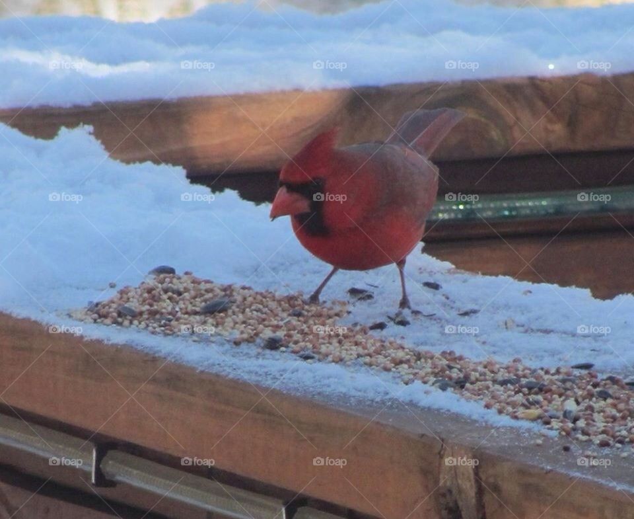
Does the spot at <237, 375> lie farther from the camera than the spot at <362, 73>?
No

I want to know how far the northern cardinal is from the camera. (in cm)
80

In this picture, how far from the camera is the spot at <212, 20> in cm?
99

What's the z-distance of the spot at <442, 306> from the camera in cm?
84

dist the northern cardinal @ <364, 194> to the spot at <212, 20> in cm?
24

